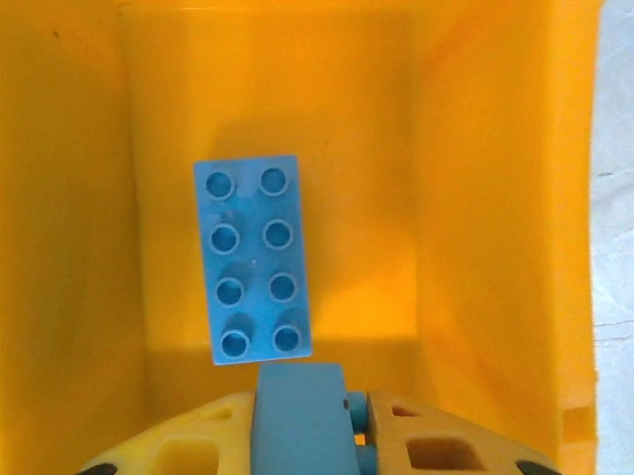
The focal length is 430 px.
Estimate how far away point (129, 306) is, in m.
0.14
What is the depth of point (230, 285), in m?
0.13
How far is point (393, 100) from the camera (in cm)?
14.8
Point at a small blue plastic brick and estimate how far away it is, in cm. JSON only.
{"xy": [249, 198], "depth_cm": 12.4}
